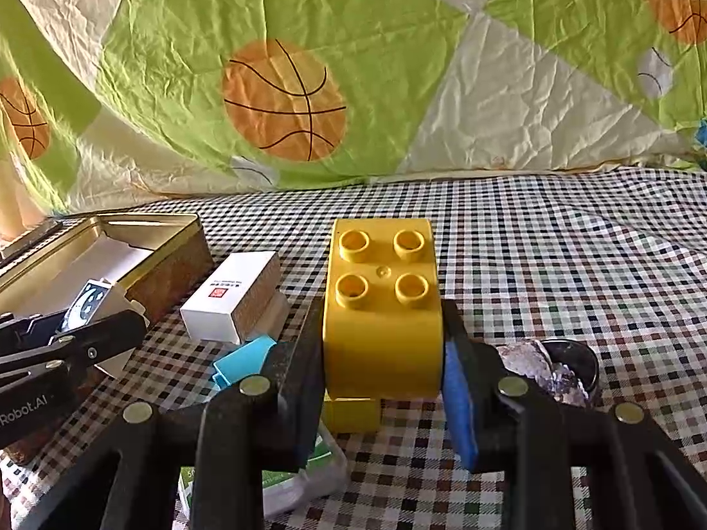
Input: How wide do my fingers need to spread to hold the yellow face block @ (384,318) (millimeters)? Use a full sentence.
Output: The span of the yellow face block @ (384,318) from edge to edge is 30 mm.
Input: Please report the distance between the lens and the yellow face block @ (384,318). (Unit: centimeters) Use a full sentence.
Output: Looking through the camera, the yellow face block @ (384,318) is about 9.9 cm away.
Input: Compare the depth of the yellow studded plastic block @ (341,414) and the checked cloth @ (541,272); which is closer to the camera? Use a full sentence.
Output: Between the yellow studded plastic block @ (341,414) and the checked cloth @ (541,272), the one closer to the camera is the yellow studded plastic block.
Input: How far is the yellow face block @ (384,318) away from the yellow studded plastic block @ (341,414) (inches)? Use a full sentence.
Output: The distance of the yellow face block @ (384,318) from the yellow studded plastic block @ (341,414) is about 4.2 in.
